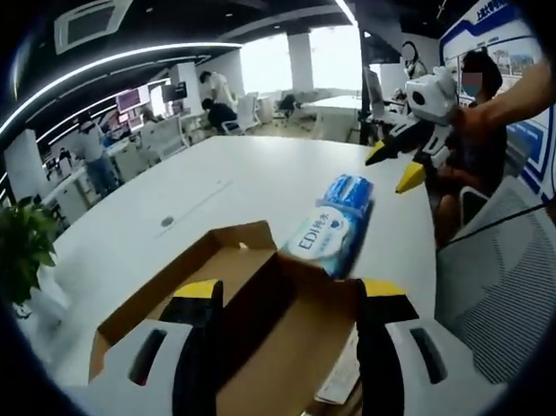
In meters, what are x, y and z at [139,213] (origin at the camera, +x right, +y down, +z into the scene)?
(-0.445, 0.024, 0.495)

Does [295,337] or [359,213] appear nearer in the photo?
[295,337]

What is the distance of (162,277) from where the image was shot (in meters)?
0.261

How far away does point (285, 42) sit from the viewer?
3627 mm

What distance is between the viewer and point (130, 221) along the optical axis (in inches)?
18.38

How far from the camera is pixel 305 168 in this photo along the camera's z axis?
0.598 meters

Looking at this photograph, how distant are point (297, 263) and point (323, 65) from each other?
5078 mm

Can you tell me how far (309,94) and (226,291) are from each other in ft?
16.408

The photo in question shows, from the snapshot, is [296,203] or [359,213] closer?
[359,213]

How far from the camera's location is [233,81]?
487.7cm

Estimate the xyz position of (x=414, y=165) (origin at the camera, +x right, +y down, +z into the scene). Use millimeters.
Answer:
(177, -54, 196)

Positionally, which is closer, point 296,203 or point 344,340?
point 344,340

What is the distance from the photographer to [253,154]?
75.5cm

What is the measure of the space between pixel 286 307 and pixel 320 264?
79mm

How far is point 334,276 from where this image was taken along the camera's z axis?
9.36 inches

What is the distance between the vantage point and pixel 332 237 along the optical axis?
0.265 meters

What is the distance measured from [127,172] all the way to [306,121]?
3.768 meters

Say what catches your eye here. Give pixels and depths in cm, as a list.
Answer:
- box (258, 324): 21.6 cm
